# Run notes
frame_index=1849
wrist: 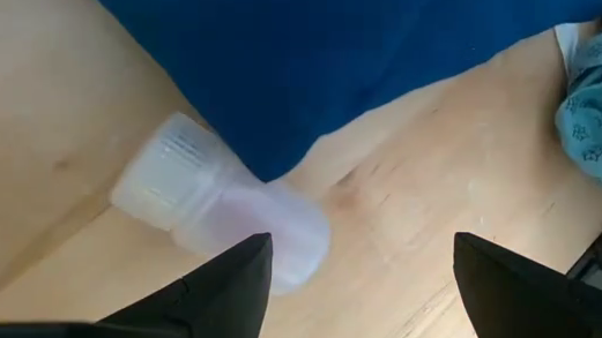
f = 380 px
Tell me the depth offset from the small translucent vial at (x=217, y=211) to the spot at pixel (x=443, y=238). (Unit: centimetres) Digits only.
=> 4.8
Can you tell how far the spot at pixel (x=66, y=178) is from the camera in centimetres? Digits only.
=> 11.4
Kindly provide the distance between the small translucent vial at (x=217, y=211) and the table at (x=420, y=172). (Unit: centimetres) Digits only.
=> 8.9
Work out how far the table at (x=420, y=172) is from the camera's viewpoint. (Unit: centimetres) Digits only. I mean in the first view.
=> 16.1
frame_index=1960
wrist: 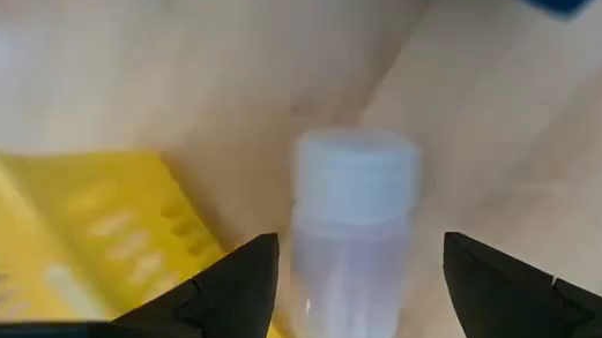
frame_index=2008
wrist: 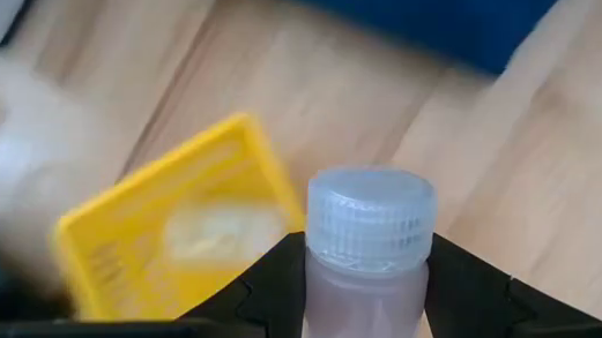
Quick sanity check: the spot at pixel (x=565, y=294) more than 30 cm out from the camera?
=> No.
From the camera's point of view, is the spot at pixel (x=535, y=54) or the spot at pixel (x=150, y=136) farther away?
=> spot at pixel (x=150, y=136)
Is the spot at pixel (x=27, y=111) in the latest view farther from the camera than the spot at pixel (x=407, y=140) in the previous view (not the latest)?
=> Yes.
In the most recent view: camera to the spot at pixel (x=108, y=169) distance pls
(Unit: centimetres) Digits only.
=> 23.4
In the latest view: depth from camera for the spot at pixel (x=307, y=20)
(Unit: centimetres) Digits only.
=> 21.3
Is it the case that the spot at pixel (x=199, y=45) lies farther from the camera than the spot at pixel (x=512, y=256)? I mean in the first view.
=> Yes.
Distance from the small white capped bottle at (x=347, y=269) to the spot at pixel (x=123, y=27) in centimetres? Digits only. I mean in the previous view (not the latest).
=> 9.9
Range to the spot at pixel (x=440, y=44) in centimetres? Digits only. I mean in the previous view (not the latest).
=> 10.0
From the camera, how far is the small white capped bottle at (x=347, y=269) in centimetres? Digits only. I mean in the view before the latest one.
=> 11.4
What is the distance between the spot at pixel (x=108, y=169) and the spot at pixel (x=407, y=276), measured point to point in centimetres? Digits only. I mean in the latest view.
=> 20.9
